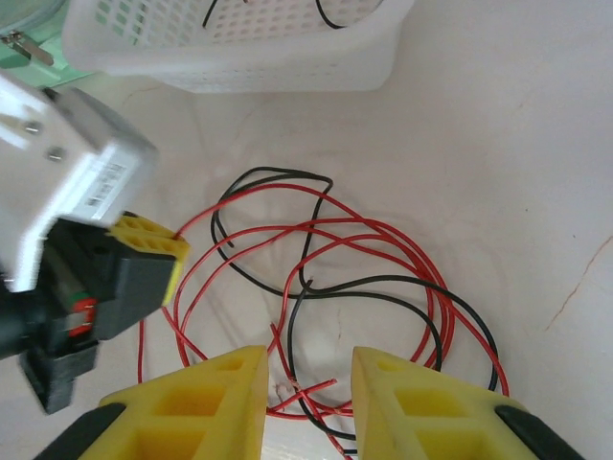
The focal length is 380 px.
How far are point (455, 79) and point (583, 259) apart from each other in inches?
5.53

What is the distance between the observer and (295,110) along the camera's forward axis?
0.307 m

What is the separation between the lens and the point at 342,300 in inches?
10.20

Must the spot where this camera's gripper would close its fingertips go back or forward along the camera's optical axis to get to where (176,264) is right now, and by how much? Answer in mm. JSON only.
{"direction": "forward", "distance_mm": 114}

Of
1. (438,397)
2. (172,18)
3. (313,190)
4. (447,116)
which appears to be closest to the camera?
(438,397)

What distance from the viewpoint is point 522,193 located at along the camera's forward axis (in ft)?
0.745

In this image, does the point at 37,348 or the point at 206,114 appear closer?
the point at 37,348

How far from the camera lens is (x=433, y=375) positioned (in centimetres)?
7.5

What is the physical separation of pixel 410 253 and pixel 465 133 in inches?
3.46

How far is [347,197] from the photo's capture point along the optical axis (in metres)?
0.273

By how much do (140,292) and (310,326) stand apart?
120 millimetres

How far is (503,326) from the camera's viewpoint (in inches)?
8.53

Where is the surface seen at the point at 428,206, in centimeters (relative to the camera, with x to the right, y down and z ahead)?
(8.2, -1.6, 24.8)

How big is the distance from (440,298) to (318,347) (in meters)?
0.088

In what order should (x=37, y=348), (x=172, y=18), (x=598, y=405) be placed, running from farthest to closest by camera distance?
1. (x=172, y=18)
2. (x=598, y=405)
3. (x=37, y=348)

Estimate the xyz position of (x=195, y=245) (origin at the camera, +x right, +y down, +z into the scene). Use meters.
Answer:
(-0.092, 0.013, 0.320)

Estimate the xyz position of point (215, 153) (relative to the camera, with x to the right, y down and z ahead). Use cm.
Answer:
(-7.9, -6.7, 33.3)

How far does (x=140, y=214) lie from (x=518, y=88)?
1.063 feet

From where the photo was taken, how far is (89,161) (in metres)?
0.126

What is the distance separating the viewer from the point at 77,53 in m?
0.269

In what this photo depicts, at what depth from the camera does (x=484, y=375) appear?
0.216 metres

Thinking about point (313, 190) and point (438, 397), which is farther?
point (313, 190)

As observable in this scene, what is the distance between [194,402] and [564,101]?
263 mm

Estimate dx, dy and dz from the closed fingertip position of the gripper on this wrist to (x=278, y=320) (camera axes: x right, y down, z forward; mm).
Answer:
(-21, 33, 182)

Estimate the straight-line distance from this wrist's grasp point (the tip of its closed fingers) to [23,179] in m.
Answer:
0.115

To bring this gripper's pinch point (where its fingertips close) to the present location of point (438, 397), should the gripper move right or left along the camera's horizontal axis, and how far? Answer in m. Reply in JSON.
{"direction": "right", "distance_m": 0.024}

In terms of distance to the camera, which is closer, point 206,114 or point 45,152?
point 45,152
